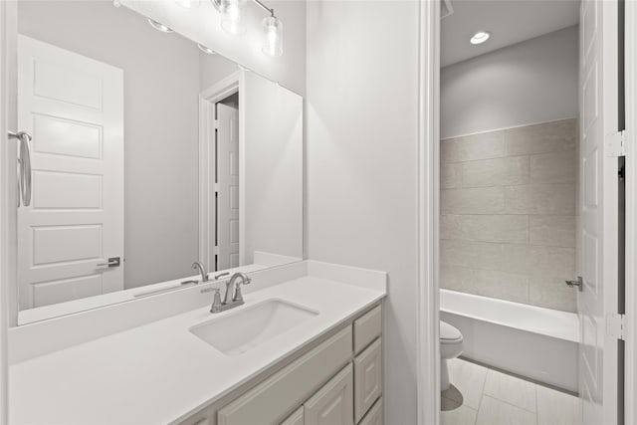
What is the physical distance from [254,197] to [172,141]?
48 cm

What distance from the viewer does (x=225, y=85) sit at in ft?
4.26

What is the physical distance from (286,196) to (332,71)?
765 mm

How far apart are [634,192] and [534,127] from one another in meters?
1.77

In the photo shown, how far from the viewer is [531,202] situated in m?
2.35

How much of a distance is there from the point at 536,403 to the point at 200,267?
2216 millimetres

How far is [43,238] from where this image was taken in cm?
80

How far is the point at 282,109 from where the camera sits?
1593 mm

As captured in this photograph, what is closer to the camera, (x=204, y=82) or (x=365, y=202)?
(x=204, y=82)

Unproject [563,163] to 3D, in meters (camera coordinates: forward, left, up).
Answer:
(2.24, -1.97, 0.39)

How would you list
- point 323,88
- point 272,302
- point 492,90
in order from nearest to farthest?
point 272,302 → point 323,88 → point 492,90

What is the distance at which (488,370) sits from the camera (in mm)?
2137

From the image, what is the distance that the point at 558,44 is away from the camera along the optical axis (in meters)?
2.26

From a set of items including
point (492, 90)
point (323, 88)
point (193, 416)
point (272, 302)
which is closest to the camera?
point (193, 416)

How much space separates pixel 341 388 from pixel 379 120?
1.20 m

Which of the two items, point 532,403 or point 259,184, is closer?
point 259,184

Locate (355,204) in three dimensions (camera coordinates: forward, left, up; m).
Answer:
(1.49, -0.20, 0.04)

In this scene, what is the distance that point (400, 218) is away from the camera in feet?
4.44

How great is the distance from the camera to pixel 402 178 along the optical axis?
135 centimetres

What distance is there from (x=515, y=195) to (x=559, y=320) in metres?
1.03

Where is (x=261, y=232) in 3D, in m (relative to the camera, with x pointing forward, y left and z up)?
(1.50, 0.31, -0.11)

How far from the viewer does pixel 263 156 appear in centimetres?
153

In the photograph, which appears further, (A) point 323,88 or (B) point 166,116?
(A) point 323,88
